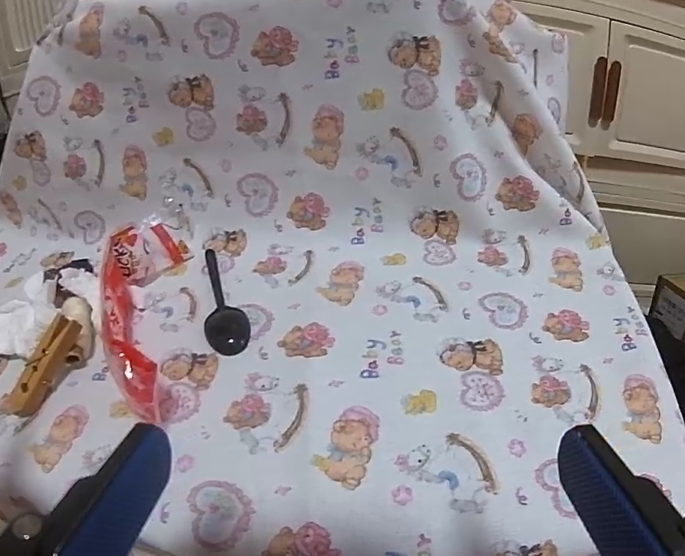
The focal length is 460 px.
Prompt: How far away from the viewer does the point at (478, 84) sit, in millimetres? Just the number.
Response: 307

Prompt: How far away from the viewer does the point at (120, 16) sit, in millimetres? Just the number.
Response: 277

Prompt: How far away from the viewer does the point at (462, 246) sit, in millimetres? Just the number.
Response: 344

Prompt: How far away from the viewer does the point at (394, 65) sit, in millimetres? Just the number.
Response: 292

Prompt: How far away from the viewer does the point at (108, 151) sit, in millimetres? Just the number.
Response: 343

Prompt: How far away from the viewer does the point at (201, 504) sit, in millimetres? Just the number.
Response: 189

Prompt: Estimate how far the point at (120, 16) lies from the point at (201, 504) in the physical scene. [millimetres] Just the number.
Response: 333

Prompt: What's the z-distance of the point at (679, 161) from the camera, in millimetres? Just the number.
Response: 604

